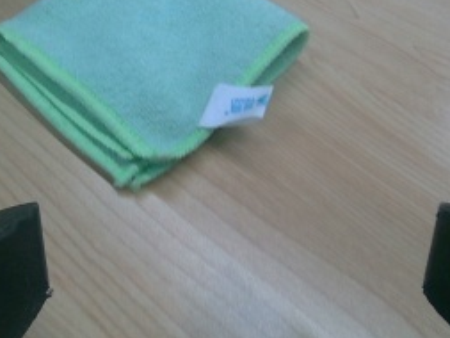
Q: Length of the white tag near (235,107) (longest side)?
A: around 1.1 in
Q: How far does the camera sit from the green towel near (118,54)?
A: Roughly 7.7 in from the viewpoint.
